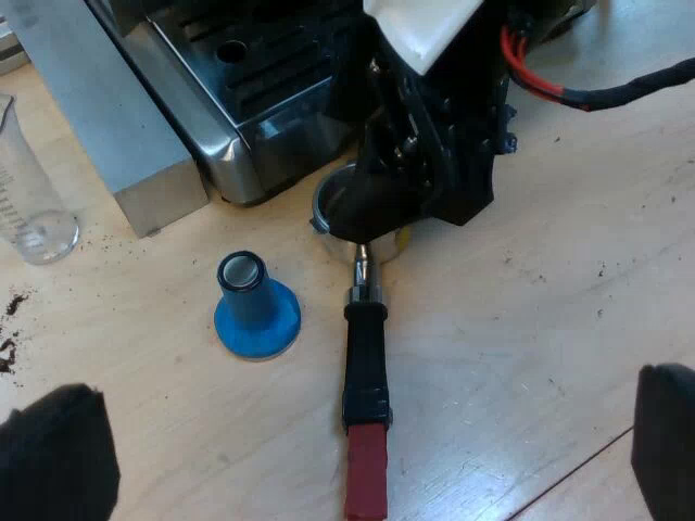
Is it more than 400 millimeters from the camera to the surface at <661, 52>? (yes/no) Yes
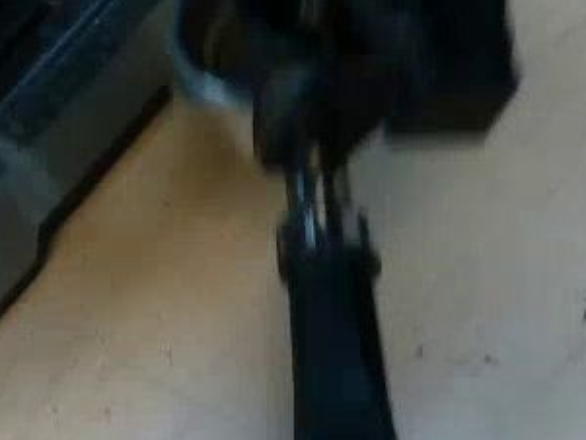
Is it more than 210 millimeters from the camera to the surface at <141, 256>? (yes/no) Yes
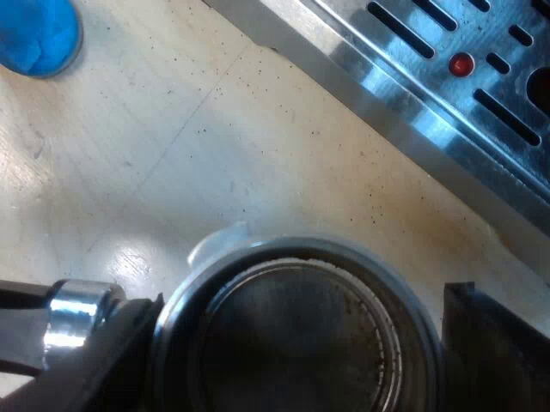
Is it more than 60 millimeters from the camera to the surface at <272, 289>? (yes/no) Yes
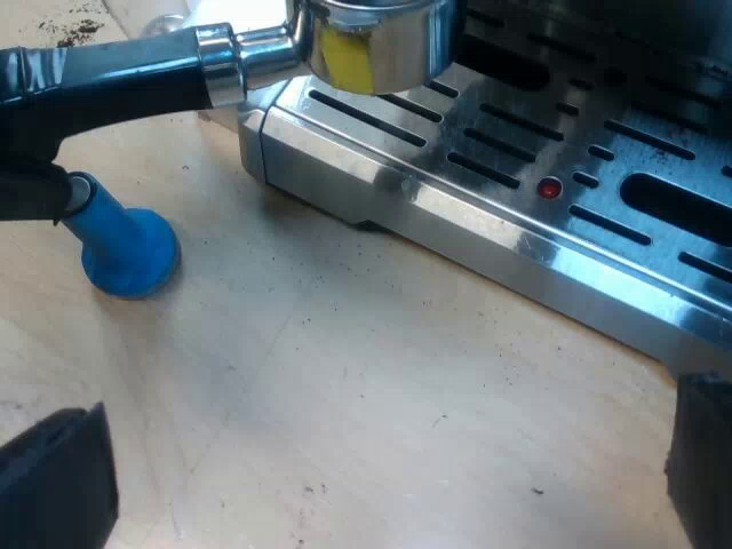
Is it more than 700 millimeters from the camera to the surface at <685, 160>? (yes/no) No
